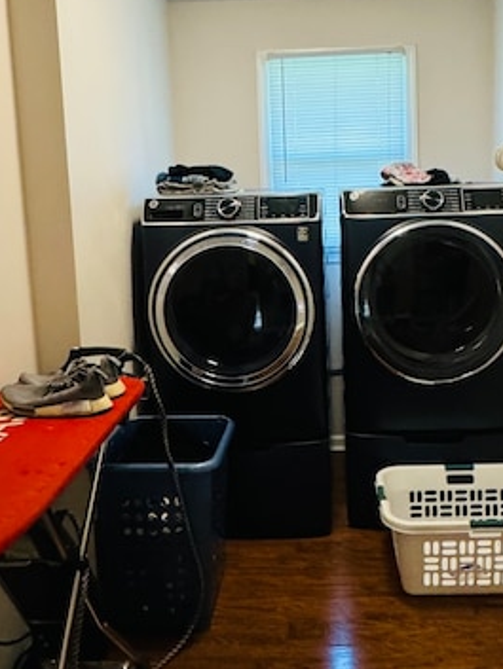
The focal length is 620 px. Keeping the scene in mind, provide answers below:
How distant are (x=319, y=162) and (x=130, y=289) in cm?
136

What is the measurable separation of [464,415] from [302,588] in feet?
2.89

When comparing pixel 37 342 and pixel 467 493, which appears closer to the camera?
pixel 37 342

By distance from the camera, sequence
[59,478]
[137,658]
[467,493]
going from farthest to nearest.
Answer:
[467,493] → [137,658] → [59,478]

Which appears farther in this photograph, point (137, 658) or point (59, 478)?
point (137, 658)

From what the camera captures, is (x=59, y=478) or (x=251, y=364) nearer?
(x=59, y=478)

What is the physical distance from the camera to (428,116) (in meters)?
3.07

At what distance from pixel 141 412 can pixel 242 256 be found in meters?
0.73

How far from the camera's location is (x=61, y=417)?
152cm

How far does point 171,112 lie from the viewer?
3165 mm

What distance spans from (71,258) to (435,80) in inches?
84.4

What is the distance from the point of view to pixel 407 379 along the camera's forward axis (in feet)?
7.98

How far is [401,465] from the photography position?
2.50 m

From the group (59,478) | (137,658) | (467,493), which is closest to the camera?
(59,478)

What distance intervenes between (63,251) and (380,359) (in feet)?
4.06

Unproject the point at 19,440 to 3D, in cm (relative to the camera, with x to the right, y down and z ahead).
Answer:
(-48, 21, 140)

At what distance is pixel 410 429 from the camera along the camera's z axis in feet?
8.15

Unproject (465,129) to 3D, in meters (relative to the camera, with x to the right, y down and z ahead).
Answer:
(1.14, -1.10, 3.07)

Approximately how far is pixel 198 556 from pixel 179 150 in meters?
2.09

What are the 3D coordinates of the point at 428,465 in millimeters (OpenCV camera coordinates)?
(707, 490, 2462)

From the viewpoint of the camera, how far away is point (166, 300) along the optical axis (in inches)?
96.6

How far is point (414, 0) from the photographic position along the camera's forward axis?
2.93 m

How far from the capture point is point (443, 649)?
6.45 feet
